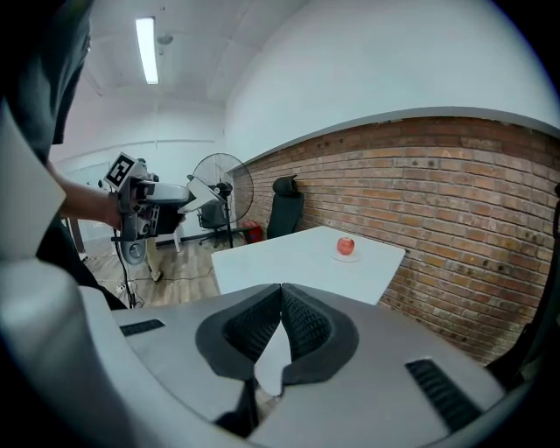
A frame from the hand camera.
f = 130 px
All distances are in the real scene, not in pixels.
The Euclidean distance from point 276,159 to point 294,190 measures 2.0 feet.
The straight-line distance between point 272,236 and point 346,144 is 3.2 feet.
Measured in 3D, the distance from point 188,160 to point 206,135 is 2.3 feet.
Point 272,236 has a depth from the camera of 4.2 feet.
